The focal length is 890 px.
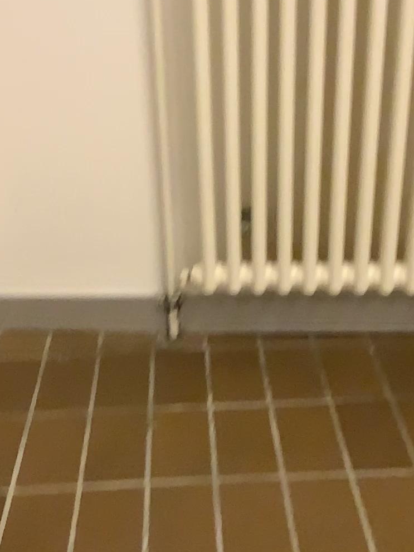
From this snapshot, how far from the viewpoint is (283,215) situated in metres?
1.61

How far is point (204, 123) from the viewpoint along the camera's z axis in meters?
1.59

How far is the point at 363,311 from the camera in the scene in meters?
1.73

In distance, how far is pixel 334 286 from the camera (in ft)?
5.39

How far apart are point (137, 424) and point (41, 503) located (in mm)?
239

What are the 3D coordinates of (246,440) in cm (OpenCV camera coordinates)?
(6, 27, 143)

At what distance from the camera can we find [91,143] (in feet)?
5.45

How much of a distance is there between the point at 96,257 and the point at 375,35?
67 centimetres

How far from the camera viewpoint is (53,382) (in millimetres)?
1600

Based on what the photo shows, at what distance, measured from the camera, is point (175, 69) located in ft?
5.20

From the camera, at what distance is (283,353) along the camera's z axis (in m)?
1.68

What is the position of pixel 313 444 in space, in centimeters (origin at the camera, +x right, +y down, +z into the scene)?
(17, 27, 141)

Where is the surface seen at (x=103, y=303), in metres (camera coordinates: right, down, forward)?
(-0.21, 0.05, 1.81)

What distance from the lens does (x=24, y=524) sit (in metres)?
1.25
